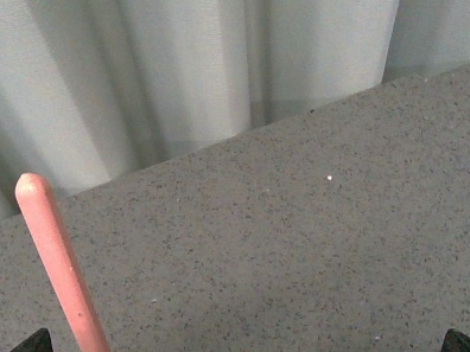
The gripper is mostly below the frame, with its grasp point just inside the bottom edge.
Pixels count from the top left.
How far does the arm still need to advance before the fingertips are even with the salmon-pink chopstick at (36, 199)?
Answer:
The salmon-pink chopstick at (36, 199): 26 mm.
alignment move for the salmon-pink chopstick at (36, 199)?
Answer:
Roughly 47 mm to the left and 21 mm up.
